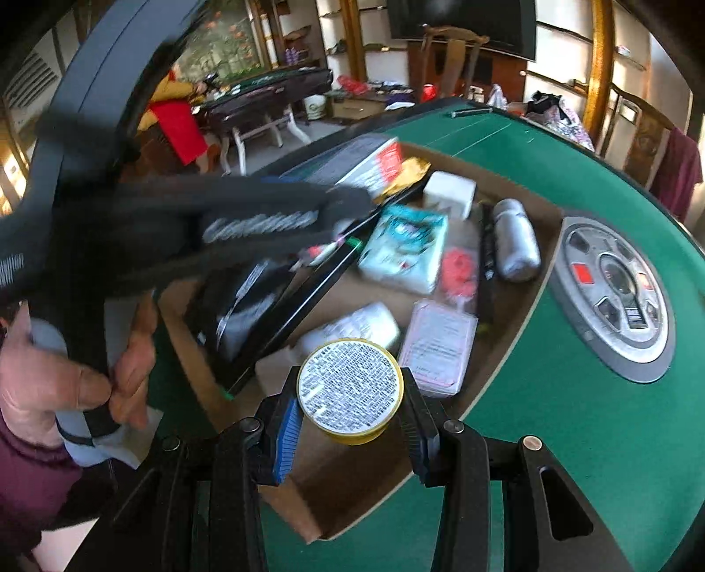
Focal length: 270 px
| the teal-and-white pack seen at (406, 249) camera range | 0.183 meters |
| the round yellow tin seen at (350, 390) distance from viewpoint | 0.097 meters |
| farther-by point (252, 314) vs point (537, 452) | 0.116 meters |
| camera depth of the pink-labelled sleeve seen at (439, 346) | 0.128 meters |
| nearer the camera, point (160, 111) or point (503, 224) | point (503, 224) |
